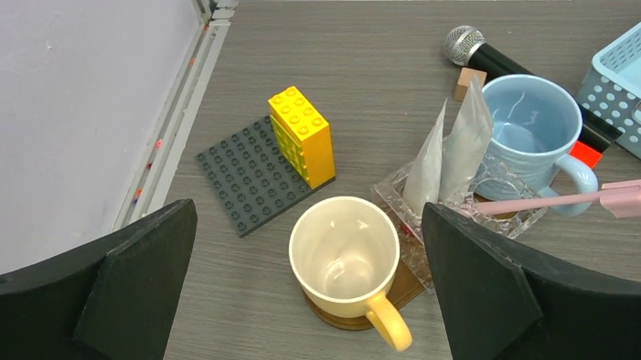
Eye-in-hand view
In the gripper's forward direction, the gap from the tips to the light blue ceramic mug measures 8 inches.
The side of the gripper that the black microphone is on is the right.
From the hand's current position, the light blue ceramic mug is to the right.
